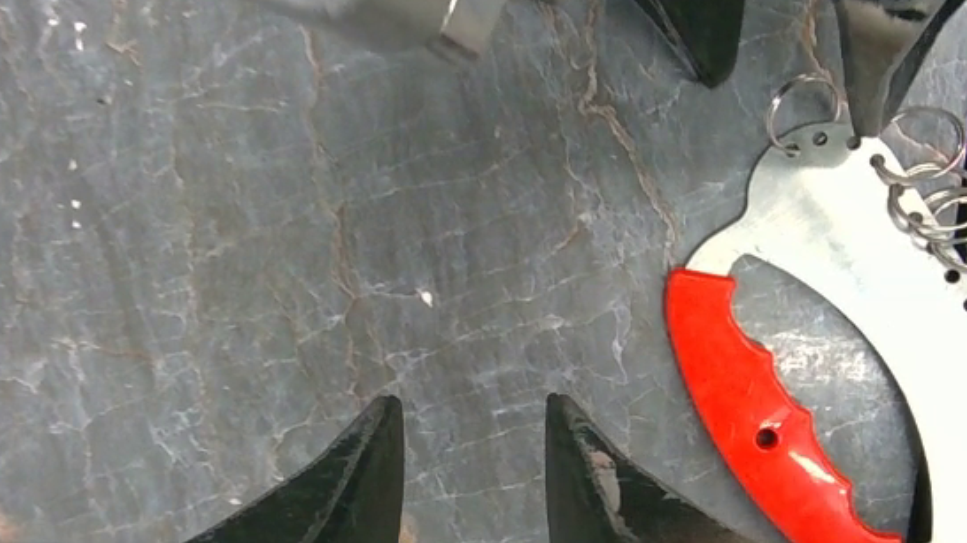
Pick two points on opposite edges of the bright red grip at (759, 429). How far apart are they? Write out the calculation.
Physical size ≈ 2.8 cm
Edge pixels: (721, 454), (798, 404)
Size in pixels = √((798 − 721)² + (454 − 404)²) = 92 px
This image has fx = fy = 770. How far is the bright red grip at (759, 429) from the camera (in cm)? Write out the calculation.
Depth = focal length × physical size ÷ size in pixels = 770 × 2.8 ÷ 92 = 23.4 cm
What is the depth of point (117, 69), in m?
0.260
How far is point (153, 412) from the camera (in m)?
0.279
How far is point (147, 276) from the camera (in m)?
0.271
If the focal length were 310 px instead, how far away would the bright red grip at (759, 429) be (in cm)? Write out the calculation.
Depth = focal length × physical size ÷ size in pixels = 310 × 2.8 ÷ 92 = 9.4 cm
